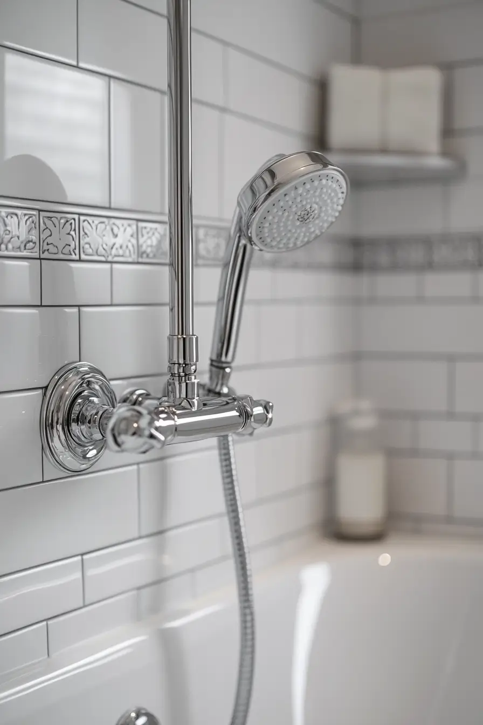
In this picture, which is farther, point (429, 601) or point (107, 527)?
point (429, 601)

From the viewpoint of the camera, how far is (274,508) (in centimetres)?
137

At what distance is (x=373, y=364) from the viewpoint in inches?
63.4

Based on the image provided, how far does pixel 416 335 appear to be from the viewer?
5.12 feet

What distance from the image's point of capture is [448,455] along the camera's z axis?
154 centimetres

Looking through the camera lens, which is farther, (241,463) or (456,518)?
(456,518)

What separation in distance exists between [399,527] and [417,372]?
299mm

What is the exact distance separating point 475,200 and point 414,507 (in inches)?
22.8

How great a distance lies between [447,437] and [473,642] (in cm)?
38

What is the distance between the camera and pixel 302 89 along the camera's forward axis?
4.63 feet

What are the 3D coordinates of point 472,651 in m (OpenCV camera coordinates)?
(0.37, 0.46, 1.32)

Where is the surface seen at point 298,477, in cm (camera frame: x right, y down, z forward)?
(10, 20, 144)

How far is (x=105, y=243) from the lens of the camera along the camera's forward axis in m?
0.99

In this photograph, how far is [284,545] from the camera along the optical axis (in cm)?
139

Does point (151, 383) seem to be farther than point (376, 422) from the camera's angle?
No

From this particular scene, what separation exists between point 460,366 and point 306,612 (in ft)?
1.77

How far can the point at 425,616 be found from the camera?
1.36 meters

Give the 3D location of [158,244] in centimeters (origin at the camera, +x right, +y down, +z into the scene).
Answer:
(-11, -15, 108)

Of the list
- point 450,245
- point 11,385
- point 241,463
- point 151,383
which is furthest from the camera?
point 450,245

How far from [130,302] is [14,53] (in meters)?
0.32

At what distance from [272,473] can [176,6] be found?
0.75 meters

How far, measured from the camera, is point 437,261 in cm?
153

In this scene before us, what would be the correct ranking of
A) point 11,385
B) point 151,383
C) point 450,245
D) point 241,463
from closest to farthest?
1. point 11,385
2. point 151,383
3. point 241,463
4. point 450,245
